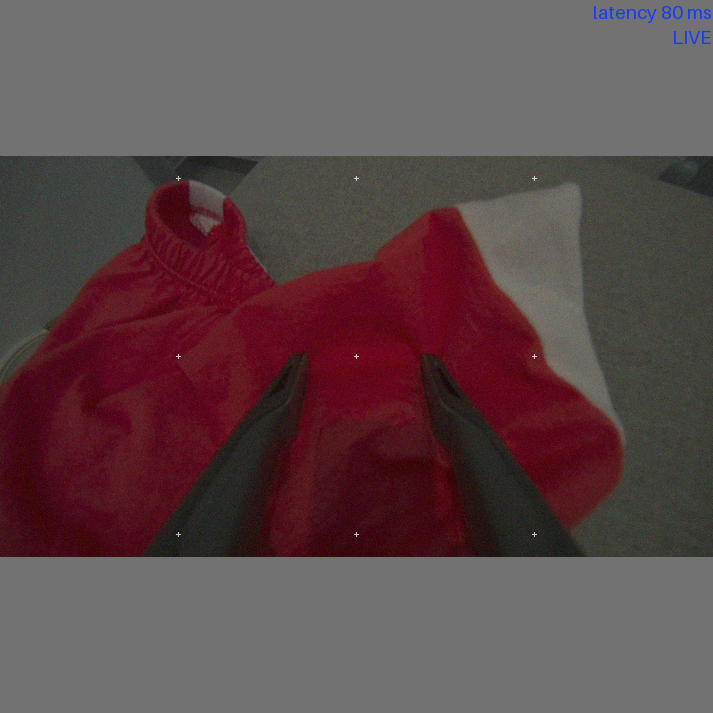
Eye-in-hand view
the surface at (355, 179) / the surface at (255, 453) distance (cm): 18.2
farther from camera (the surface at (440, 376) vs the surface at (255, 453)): surface at (440, 376)
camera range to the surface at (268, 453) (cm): 7.0
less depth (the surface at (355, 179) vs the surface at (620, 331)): surface at (620, 331)
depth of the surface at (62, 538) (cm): 7.2
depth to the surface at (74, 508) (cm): 7.7
